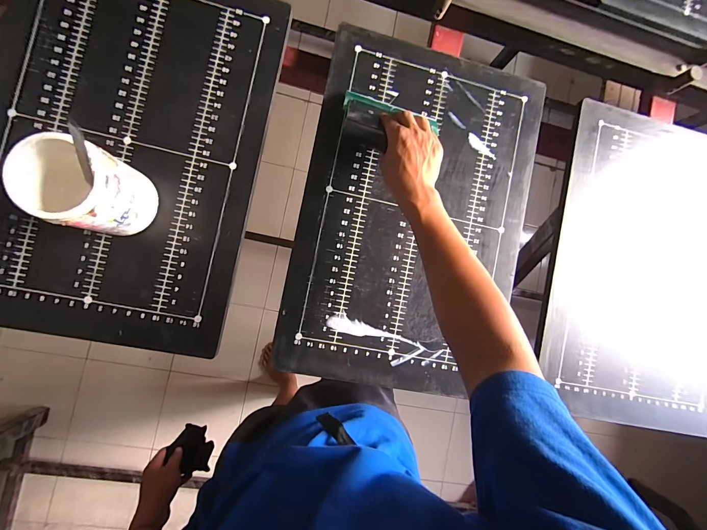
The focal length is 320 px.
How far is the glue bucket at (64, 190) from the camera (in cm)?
41.7
